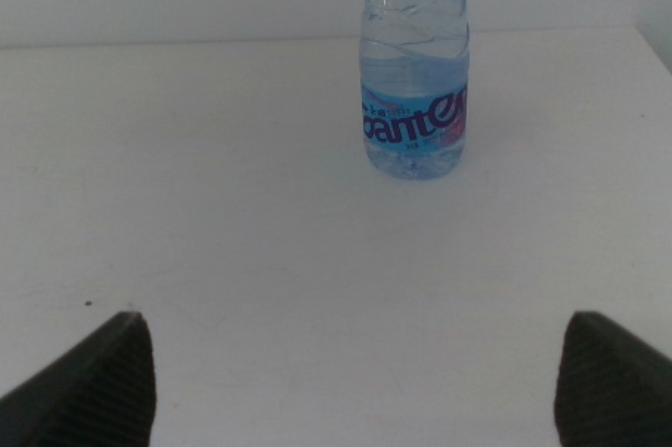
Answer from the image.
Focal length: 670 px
Query: In the gripper's camera frame: up or down to point at the bottle located at (x=414, y=42)?
Result: up
Query: Is the bottle located at (x=414, y=42) right of the gripper or left of it?
Result: right
Query: How far is it, along the gripper's heading, from the fingertips to the bottle located at (x=414, y=42)? Use inches.
Result: roughly 10 inches
